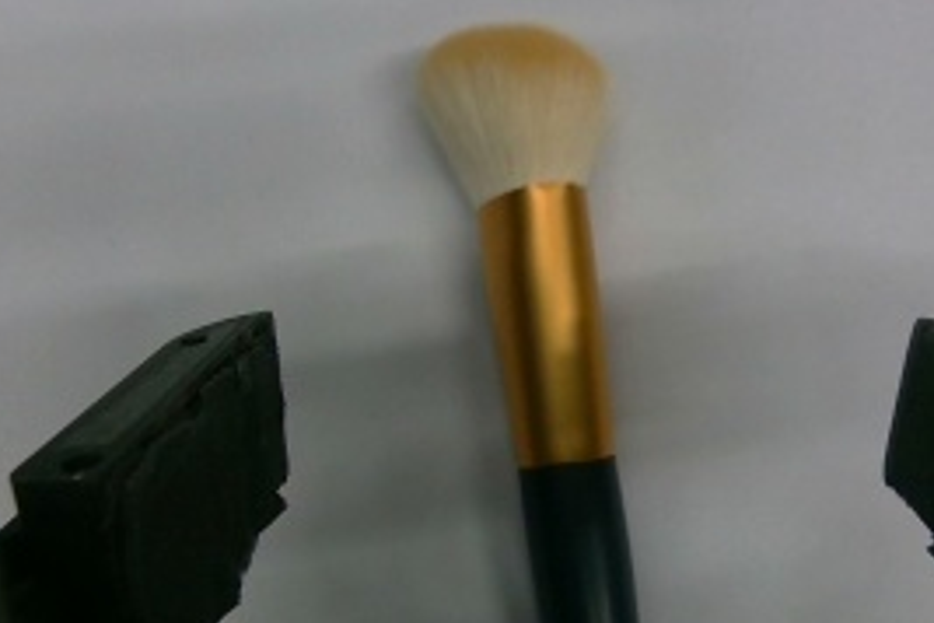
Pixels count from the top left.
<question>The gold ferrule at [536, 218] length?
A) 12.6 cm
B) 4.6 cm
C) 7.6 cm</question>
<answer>B</answer>
